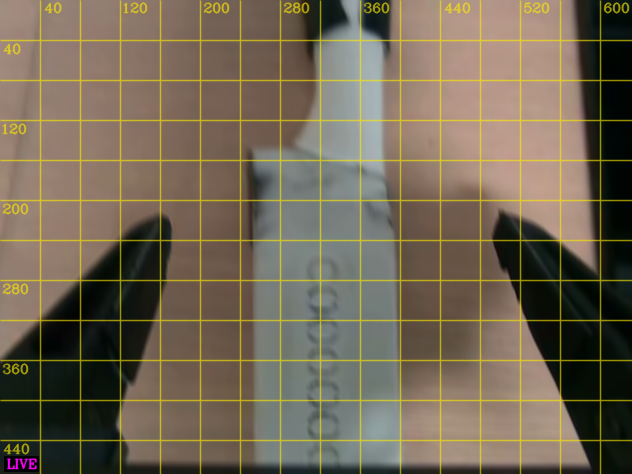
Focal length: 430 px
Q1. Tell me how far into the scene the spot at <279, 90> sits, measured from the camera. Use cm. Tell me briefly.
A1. Looks like 16.1 centimeters.

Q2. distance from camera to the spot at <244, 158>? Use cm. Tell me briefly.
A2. Depth: 15.4 centimeters.

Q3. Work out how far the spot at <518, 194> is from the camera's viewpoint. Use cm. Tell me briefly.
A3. 15.5 centimeters from the camera.

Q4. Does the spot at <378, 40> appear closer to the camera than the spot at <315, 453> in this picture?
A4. Nope

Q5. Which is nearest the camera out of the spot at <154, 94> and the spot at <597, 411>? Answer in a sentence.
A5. The spot at <597, 411> is closer.

